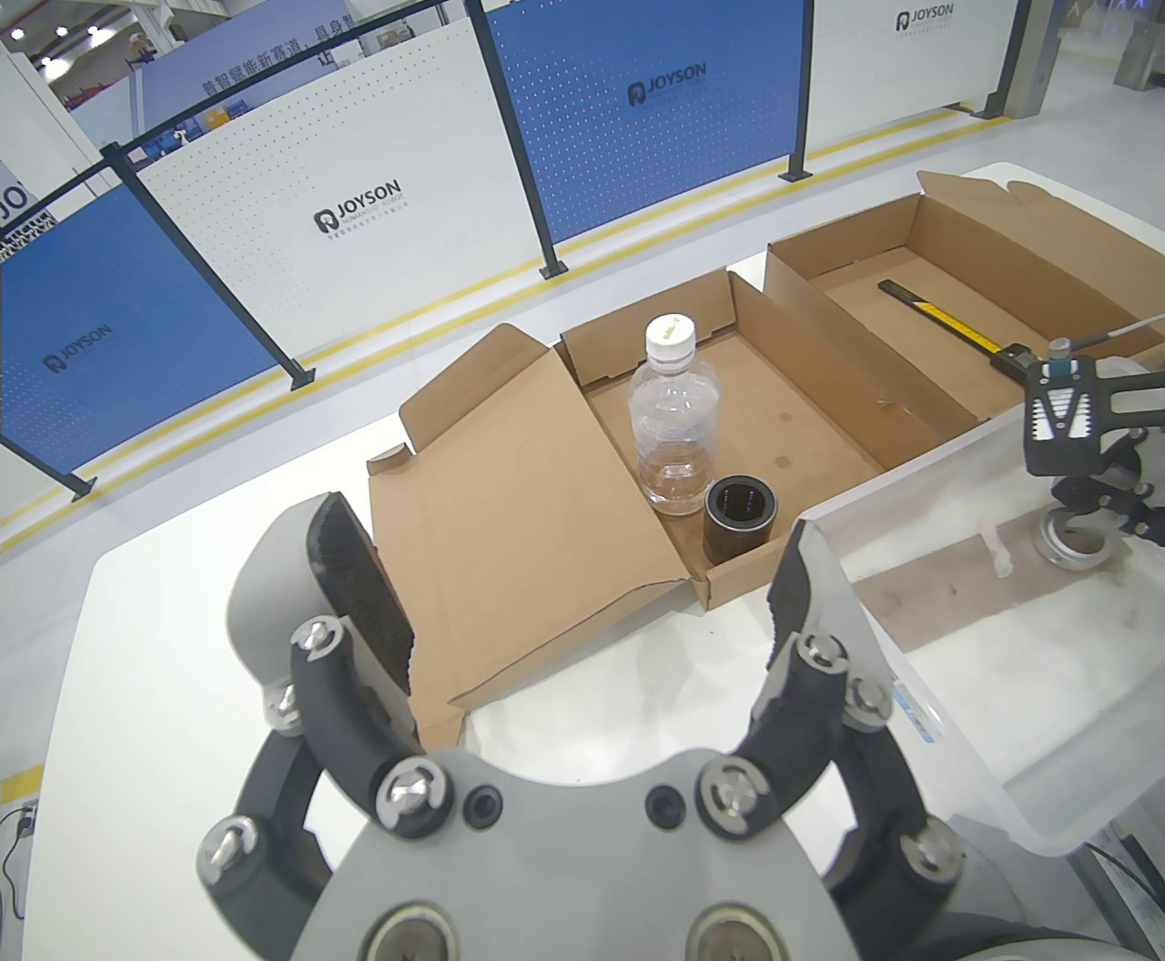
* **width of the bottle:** 6 centimetres
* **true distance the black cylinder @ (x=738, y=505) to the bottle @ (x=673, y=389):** 11 centimetres
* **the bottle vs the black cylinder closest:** The bottle
